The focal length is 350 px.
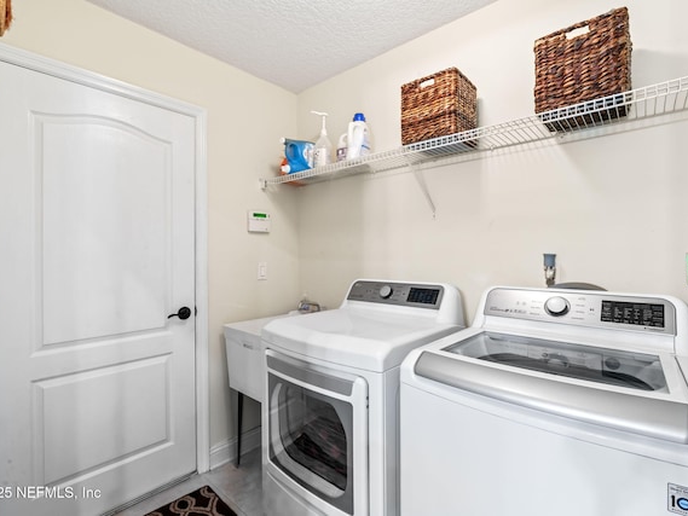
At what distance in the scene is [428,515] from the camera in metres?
1.03

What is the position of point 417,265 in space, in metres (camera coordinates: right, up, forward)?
(0.41, -0.04, 1.92)

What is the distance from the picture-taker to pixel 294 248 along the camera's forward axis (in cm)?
262

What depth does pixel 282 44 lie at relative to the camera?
6.58 ft

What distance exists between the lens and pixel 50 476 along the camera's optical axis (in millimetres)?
1622

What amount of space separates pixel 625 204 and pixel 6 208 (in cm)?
252

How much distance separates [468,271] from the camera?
173cm

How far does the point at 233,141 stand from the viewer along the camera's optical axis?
2271 mm

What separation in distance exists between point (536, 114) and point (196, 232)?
1.82 m

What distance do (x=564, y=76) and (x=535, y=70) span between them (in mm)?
191

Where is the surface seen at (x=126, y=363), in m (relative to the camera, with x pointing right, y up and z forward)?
(-1.13, -0.55, 1.85)

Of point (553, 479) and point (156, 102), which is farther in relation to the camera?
point (156, 102)

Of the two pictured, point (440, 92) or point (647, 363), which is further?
point (440, 92)

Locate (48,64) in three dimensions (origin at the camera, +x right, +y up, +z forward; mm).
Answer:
(-1316, 864, 1597)

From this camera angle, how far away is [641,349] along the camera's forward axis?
3.49 ft

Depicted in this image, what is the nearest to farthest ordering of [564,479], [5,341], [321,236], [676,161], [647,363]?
[564,479]
[647,363]
[676,161]
[5,341]
[321,236]

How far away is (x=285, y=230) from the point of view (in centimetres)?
256

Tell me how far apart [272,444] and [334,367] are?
601 mm

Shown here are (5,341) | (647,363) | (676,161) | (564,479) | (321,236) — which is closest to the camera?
(564,479)

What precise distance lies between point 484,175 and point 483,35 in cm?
68

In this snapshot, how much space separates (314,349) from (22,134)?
5.16 ft

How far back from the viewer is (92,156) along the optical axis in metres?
1.72
